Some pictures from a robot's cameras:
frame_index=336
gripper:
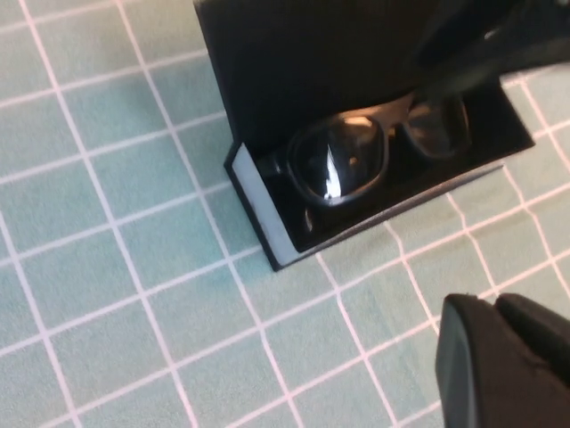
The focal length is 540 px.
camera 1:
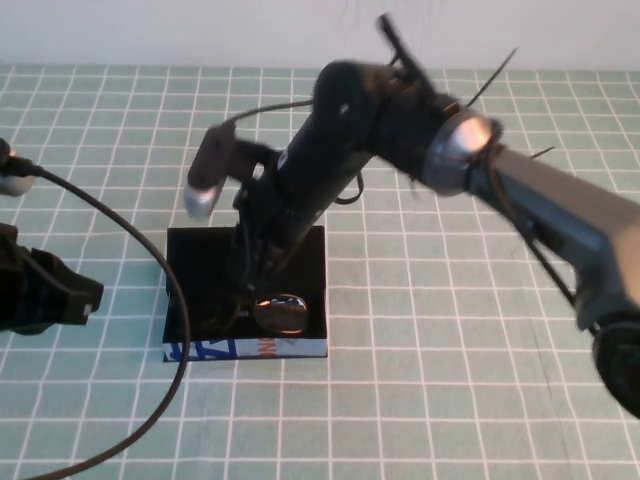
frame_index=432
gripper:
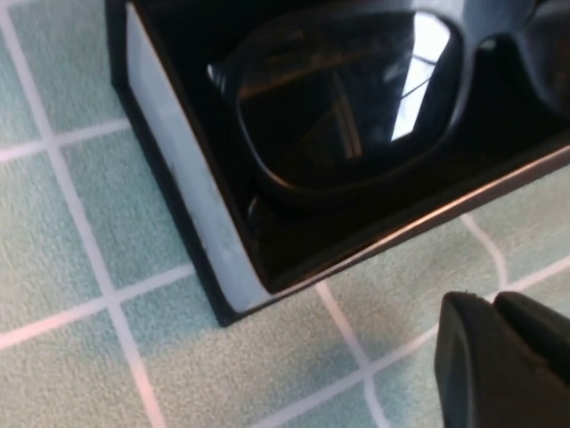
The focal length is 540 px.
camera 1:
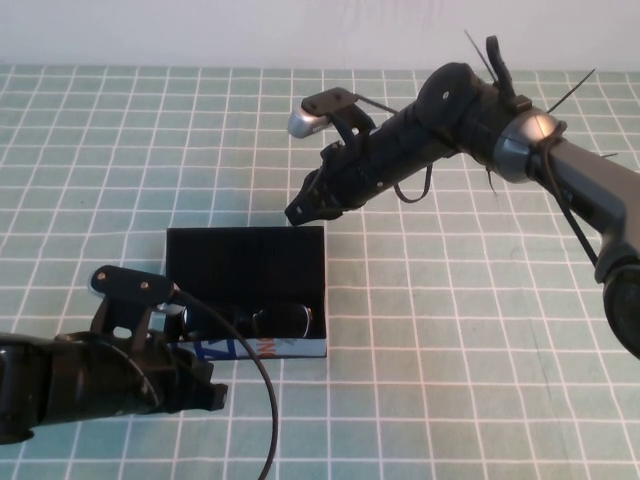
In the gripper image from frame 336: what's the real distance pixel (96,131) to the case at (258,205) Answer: 9.7 cm.
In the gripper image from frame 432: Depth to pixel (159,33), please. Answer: 10.6 cm.
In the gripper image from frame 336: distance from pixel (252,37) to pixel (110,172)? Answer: 10.3 cm.
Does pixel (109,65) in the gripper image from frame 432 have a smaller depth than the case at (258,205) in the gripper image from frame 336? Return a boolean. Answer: True
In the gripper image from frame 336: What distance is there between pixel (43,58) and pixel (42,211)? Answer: 8.8 cm.
